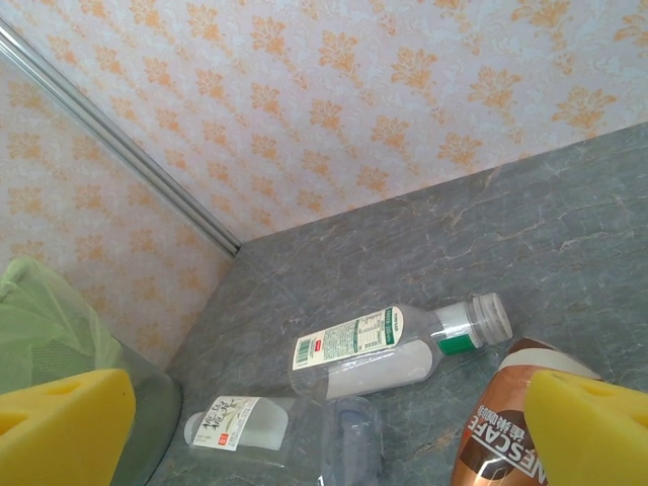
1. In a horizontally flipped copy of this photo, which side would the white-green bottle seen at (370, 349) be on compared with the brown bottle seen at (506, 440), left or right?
Right
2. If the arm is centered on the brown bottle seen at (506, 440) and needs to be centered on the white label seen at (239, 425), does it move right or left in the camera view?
Left
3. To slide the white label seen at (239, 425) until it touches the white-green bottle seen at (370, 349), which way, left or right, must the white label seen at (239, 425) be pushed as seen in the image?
Right
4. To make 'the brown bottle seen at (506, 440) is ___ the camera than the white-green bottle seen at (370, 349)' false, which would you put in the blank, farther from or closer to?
Farther from
